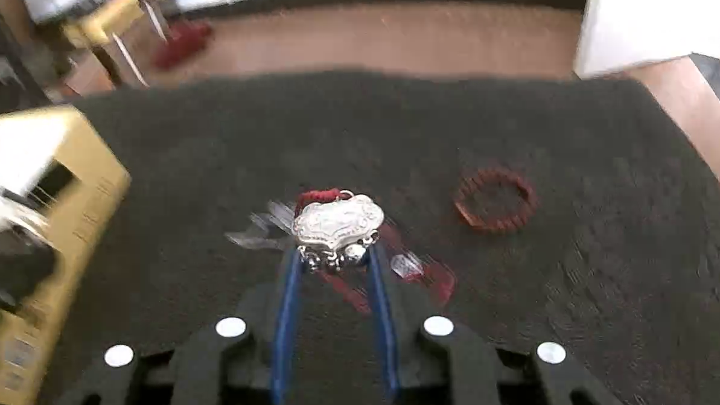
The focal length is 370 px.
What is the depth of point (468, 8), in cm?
136.6
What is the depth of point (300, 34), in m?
1.437
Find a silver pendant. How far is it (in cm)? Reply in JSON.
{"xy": [334, 235], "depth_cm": 12.5}
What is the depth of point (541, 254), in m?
0.247
